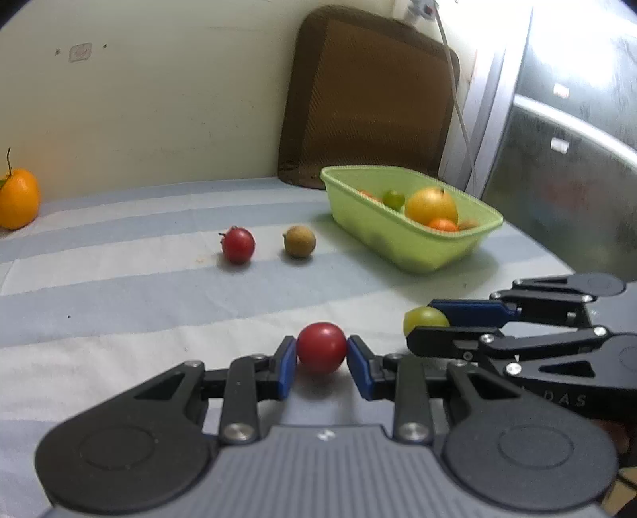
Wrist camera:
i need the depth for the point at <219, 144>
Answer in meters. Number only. 0.396
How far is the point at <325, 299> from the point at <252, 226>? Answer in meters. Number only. 0.124
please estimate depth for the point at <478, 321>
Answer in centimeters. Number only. 17.0
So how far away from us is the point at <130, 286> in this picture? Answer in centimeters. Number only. 19.0
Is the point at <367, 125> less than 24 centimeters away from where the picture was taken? No
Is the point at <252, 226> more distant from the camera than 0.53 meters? No
